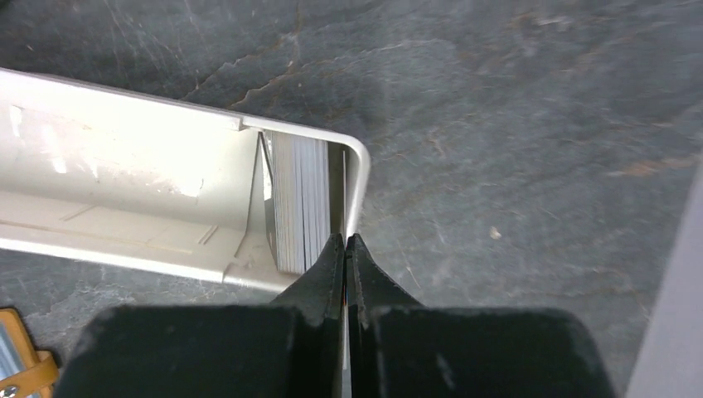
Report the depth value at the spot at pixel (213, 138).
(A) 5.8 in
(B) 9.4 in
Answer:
B
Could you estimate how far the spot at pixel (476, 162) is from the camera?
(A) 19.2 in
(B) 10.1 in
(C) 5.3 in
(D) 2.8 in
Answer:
B
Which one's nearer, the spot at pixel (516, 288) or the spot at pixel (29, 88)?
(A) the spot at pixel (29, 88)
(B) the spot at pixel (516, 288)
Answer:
A
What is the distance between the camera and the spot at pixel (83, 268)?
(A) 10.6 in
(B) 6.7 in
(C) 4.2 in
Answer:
A
